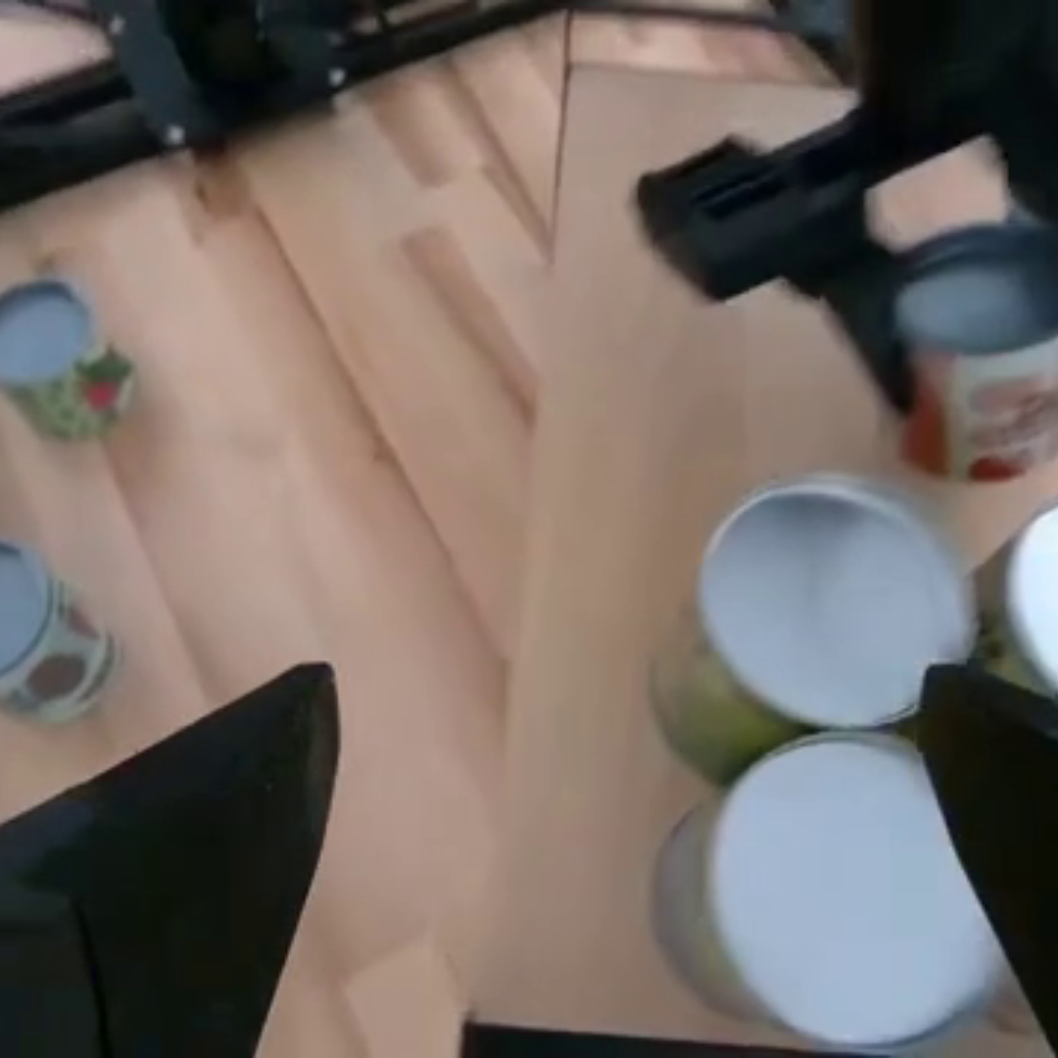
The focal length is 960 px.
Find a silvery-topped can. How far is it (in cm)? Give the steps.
Position in the image: (48, 357)
Edge pixels: (13, 399), (95, 323)
Size in pixels = sqrt((95 - 13)^2 + (399 - 323)^2) = 112 px
Physical size: about 5.5 cm
Depth = focal length * physical size / size in pixels = 960 * 5.5 / 112 = 47.1 cm
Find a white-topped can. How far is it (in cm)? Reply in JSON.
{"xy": [818, 915], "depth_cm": 21.0}
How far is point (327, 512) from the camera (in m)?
0.51
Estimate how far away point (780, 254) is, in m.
0.25
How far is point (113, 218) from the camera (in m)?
0.58
